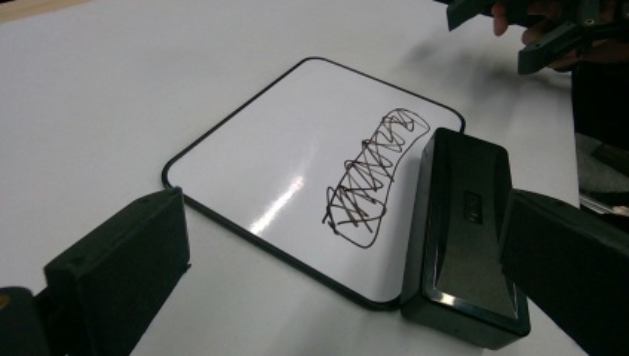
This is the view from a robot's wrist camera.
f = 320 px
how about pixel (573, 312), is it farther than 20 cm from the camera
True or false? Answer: False
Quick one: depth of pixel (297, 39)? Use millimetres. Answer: 353 mm
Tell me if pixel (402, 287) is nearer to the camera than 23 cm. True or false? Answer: True
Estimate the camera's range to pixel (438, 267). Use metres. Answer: 0.147 m
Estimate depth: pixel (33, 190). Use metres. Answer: 0.184 m
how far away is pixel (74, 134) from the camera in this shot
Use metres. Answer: 0.217 m
